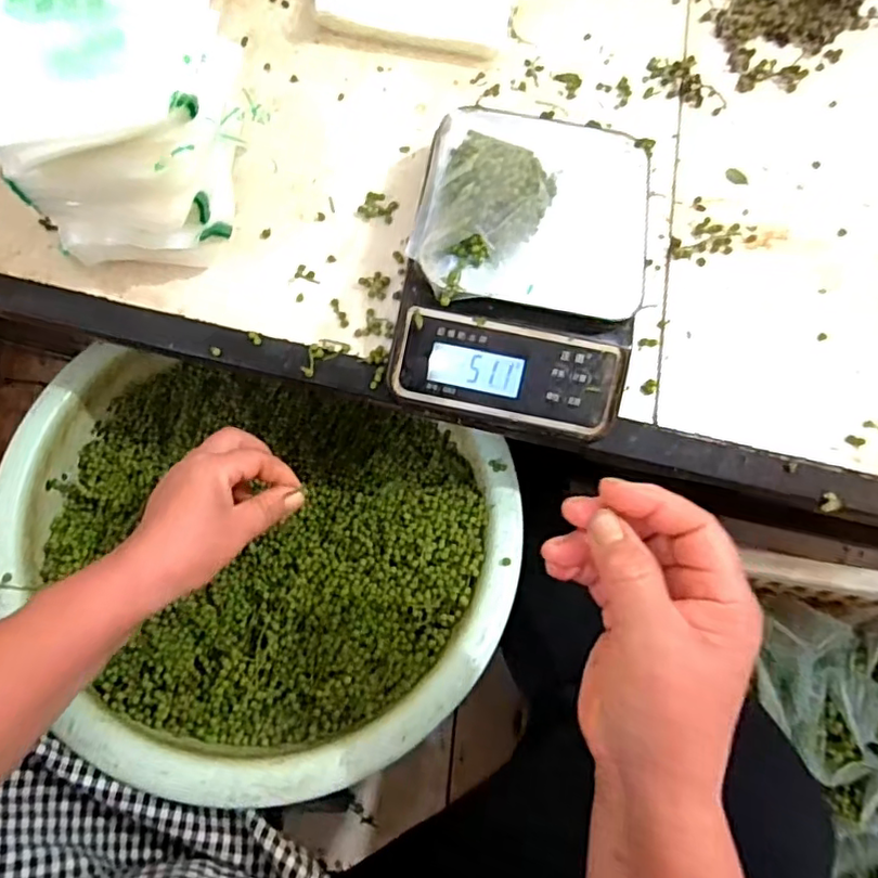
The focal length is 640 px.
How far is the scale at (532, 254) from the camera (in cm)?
43.5
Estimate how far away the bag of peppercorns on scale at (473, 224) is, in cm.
40.2
